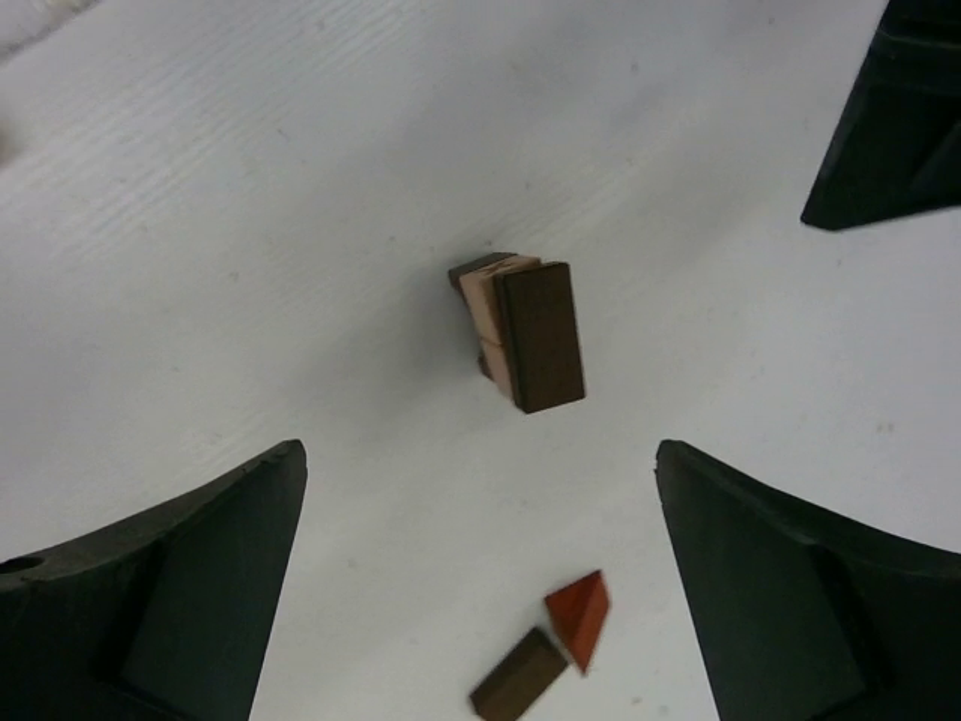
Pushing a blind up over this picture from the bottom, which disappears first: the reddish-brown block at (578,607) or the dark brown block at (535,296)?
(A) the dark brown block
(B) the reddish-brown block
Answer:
B
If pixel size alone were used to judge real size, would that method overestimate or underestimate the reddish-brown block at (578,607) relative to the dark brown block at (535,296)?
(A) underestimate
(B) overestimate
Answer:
A
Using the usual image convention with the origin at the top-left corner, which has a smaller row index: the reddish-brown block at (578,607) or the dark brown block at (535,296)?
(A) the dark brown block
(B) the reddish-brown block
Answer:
A
